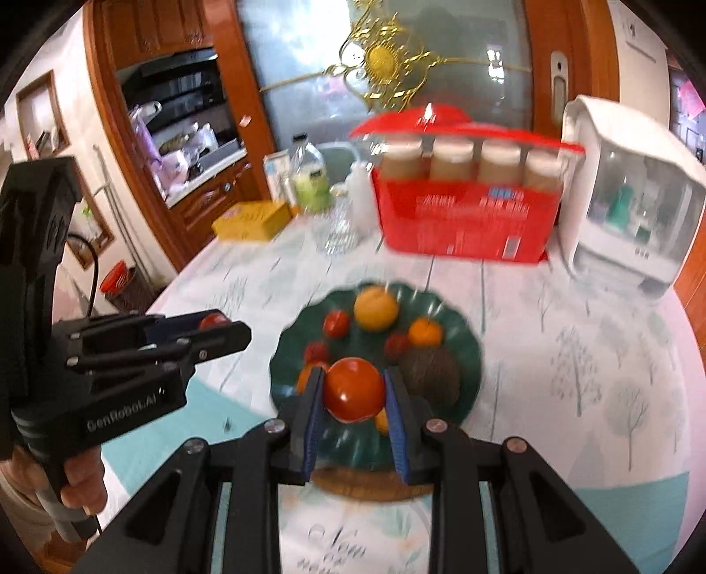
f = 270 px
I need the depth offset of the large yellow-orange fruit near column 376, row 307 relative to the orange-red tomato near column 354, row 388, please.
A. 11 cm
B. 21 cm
B.
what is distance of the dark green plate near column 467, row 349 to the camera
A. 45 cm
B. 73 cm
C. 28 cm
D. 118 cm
C.
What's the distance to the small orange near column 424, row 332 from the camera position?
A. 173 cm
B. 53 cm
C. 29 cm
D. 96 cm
C.
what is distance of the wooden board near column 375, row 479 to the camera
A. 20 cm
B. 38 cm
A.
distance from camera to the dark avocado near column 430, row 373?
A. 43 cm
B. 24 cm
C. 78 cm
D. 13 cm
B.
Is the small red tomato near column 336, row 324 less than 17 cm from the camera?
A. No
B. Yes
A.
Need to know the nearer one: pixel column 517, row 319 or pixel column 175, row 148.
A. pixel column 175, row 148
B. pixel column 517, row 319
B.
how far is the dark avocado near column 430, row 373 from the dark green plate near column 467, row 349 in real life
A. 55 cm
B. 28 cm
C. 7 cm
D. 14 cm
C.
